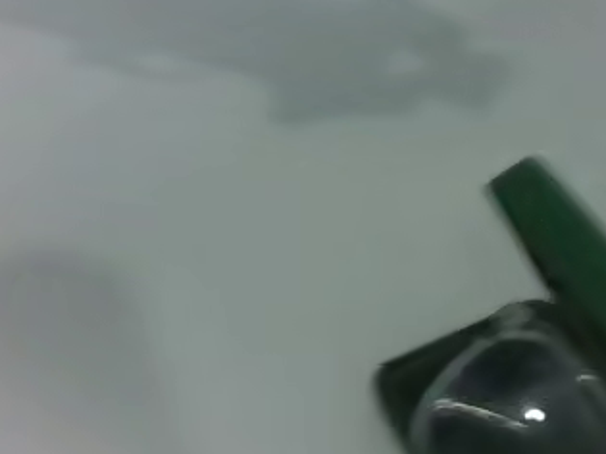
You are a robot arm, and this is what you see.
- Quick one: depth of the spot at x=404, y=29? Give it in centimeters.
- Around 49.1 centimeters.
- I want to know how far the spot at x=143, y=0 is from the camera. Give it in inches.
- Around 21.6 inches.
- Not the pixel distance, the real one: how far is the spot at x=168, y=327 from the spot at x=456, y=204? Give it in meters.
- Around 0.111 meters.
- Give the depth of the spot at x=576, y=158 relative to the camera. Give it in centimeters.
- Around 42.0 centimeters.
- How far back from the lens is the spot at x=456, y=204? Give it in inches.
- Around 16.4 inches.
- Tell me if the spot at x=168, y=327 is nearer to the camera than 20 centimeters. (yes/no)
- No.
